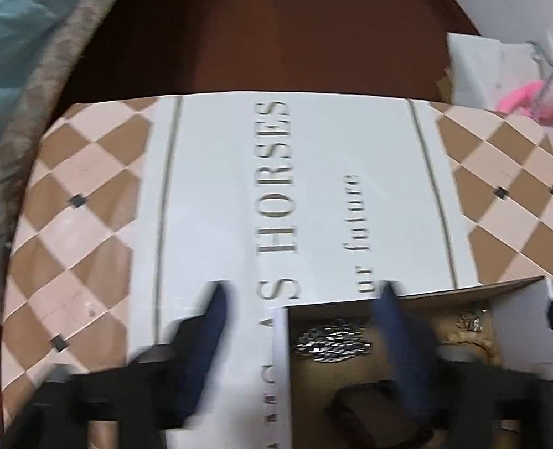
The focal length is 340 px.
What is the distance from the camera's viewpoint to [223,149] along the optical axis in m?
0.277

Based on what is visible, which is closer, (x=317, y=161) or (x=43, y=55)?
(x=317, y=161)

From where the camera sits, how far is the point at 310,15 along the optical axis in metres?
1.010

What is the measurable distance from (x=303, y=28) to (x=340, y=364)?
1.064 m

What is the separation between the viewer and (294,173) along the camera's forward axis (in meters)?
0.271

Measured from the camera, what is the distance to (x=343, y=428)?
7.13 inches

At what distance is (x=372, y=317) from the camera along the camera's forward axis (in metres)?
0.228

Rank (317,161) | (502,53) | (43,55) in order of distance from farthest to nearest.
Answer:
(502,53), (43,55), (317,161)

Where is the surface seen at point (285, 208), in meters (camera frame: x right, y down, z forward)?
(0.007, -0.012, 0.259)

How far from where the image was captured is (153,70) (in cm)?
89.9

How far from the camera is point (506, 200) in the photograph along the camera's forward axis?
0.876 ft

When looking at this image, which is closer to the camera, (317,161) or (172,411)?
(172,411)

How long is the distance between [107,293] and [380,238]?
0.696ft

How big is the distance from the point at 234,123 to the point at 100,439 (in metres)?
0.283

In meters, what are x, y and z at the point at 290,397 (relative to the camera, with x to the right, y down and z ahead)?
(0.008, 0.117, 0.208)

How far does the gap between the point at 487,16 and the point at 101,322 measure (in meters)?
1.322

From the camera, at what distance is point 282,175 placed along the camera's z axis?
0.885 ft
